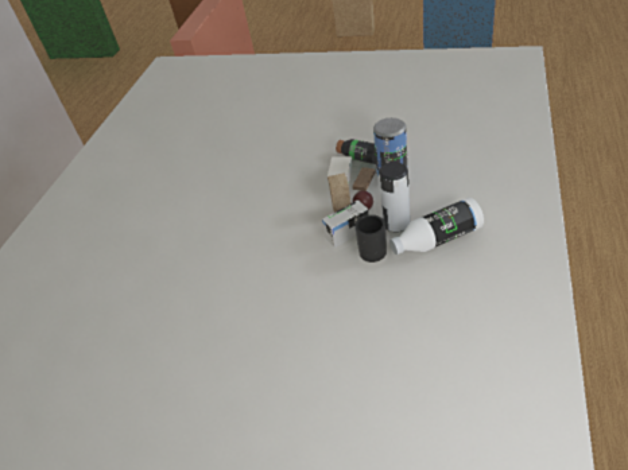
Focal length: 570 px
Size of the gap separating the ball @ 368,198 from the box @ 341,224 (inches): 0.4
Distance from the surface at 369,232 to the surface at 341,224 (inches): 2.2
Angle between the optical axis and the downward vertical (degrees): 47
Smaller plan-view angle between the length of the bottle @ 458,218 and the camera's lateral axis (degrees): 23
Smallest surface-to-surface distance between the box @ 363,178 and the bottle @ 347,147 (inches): 0.6
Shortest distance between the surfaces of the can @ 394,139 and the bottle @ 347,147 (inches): 0.6
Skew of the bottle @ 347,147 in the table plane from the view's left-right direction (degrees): 30
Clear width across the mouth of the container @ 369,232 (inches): 1.8
